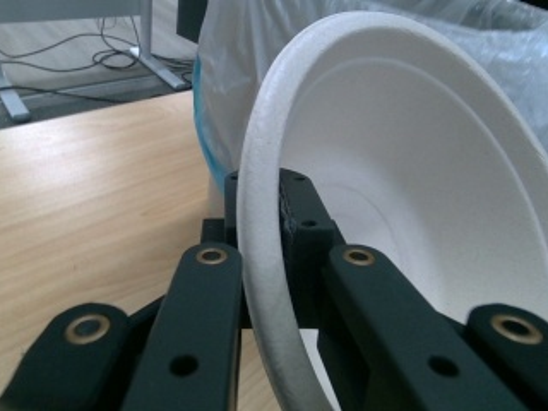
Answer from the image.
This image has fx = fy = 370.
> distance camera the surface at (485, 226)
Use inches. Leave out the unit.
7.7
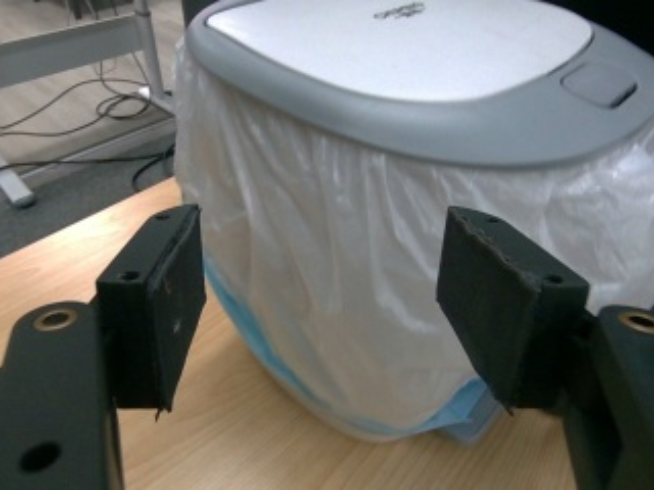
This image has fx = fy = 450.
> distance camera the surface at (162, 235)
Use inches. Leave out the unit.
3.6
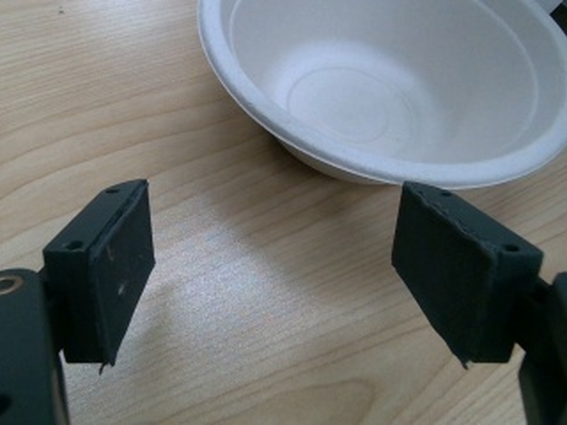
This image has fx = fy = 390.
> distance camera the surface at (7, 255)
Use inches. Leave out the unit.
4.7
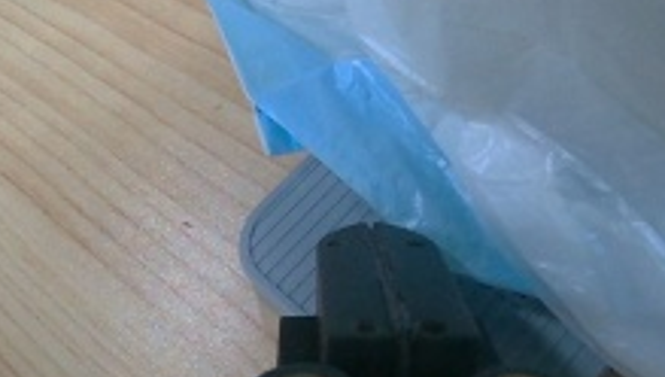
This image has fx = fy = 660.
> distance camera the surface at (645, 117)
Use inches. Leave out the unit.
3.0
